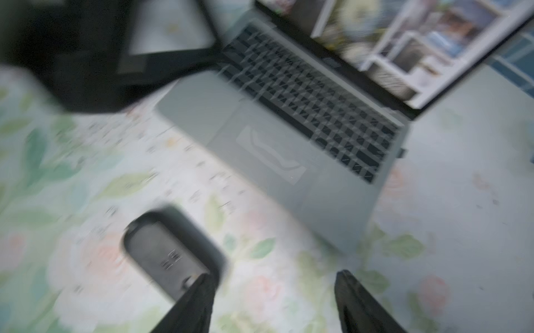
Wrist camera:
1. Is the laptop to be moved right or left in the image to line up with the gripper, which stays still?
left
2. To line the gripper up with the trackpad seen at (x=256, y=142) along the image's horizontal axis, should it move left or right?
left
